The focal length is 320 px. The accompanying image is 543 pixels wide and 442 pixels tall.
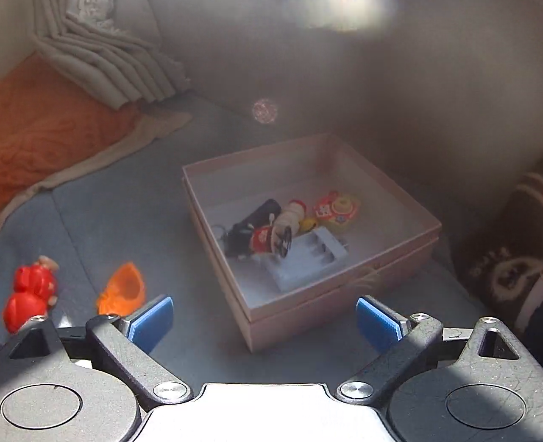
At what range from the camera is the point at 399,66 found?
13.68 inches

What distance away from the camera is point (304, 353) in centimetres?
23.9

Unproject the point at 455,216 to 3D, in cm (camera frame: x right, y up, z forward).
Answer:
(23.3, 0.6, 35.4)

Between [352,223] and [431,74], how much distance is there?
0.214 meters

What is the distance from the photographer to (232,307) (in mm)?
260

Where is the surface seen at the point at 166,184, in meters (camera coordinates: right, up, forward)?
(-0.142, 0.050, 0.412)

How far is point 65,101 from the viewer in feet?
1.485

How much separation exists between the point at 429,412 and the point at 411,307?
0.808 ft

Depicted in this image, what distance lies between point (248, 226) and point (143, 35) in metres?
0.527

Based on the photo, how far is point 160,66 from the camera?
0.522m

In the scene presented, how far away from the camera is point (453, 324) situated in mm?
251

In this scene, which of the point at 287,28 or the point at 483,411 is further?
the point at 287,28

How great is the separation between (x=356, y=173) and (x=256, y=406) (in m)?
0.349

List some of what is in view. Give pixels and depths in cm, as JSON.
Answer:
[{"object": "pink box", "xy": [338, 306], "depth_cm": 24.8}, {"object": "white battery holder", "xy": [307, 260], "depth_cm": 30.8}, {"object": "striped sock", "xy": [516, 238], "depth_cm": 26.1}]

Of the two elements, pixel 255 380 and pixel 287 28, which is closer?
pixel 255 380

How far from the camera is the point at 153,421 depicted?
0.159 ft

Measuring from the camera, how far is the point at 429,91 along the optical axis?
33.9 cm

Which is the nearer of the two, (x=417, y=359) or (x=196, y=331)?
(x=417, y=359)
